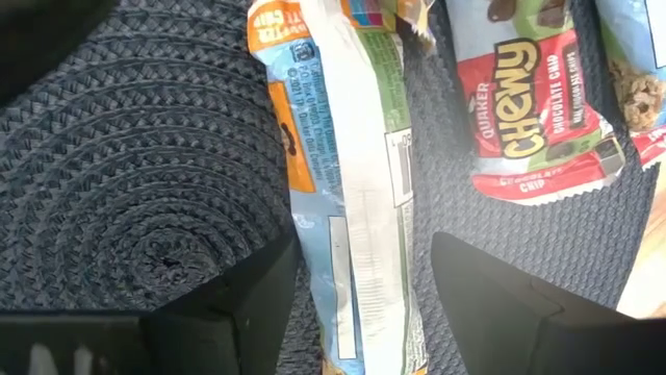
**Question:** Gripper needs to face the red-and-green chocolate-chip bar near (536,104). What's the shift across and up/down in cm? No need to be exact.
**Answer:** In the wrist camera view, aligning the jaws with the red-and-green chocolate-chip bar near (536,104) takes a move of 5 cm right and 5 cm up.

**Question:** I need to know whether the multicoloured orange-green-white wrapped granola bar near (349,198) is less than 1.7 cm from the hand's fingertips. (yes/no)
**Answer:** No.

